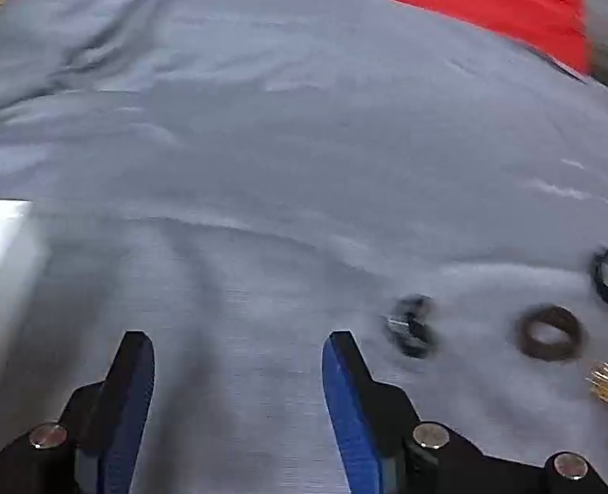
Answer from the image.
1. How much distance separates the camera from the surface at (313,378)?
9.5 inches
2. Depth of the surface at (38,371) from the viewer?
8.5 inches
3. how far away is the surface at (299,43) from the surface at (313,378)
16.1 inches
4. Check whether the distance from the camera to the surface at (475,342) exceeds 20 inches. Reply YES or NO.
NO
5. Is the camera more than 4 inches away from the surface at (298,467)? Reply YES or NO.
YES
